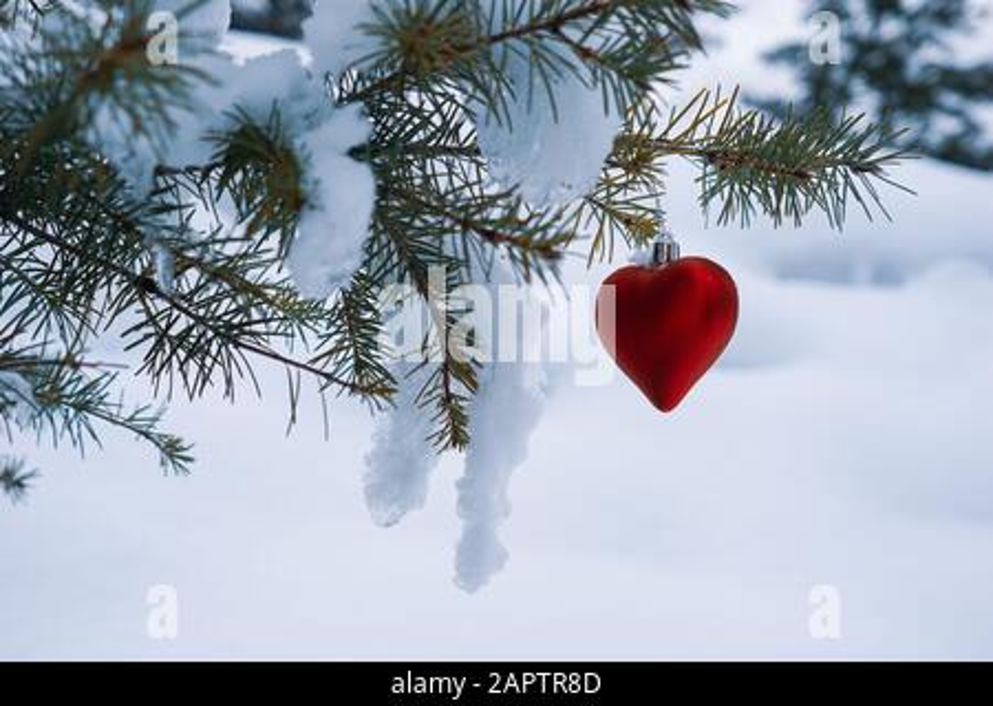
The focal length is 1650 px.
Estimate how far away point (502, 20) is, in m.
0.594
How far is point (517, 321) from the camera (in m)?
0.712
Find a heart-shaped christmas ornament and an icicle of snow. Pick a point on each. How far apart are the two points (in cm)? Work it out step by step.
Heart-shaped christmas ornament: pixel (667, 321), depth ~ 73.4 cm
Icicle of snow: pixel (499, 442), depth ~ 73.7 cm
Gap across the image ~ 9.2 cm
Depth gap = 73.7 - 73.4 = 0.3 cm
Total distance = sqrt(gap across the image**2 + depth gap**2) = sqrt(9.2**2 + 0.3**2) = 9.2 cm
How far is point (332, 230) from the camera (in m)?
0.565
